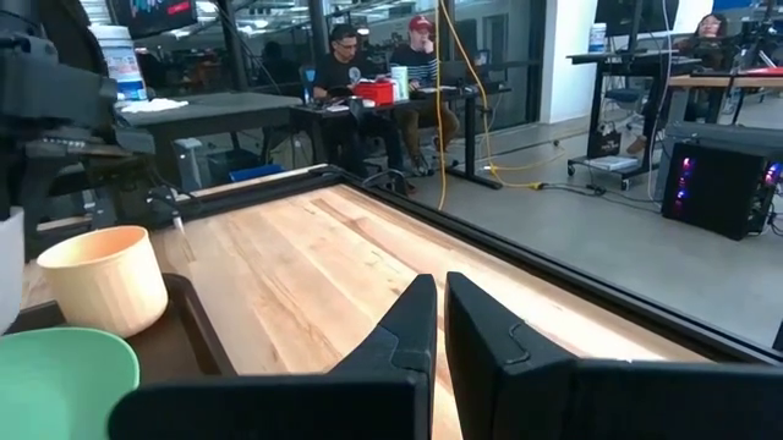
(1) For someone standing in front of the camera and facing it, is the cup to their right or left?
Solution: right
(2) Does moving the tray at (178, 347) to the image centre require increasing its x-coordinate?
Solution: yes
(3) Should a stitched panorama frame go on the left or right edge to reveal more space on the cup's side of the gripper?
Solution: left
